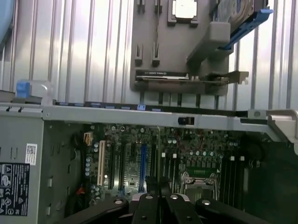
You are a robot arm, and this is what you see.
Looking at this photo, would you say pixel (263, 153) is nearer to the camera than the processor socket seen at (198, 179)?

Yes

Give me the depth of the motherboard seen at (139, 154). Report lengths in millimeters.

Approx. 369 mm

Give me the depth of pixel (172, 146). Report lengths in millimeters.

Approx. 370 mm

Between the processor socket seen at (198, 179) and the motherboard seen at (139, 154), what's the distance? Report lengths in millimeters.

Approx. 127 mm

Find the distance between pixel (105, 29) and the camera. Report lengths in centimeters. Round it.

Approx. 39 cm

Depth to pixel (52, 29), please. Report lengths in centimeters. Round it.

Approx. 39 cm

